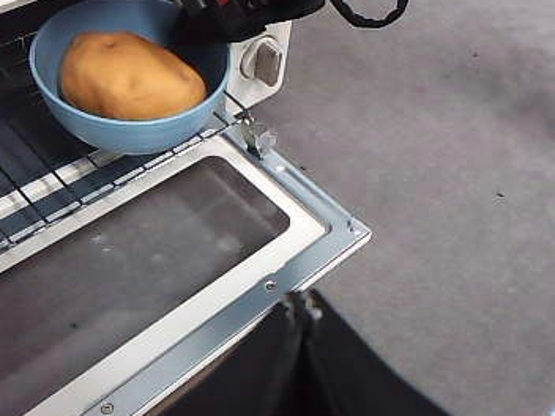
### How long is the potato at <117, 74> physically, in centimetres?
8.5cm

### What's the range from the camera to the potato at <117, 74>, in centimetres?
44.3cm

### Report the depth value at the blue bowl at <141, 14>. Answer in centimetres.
47.5cm

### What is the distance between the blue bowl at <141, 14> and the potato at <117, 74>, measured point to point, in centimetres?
5.5cm

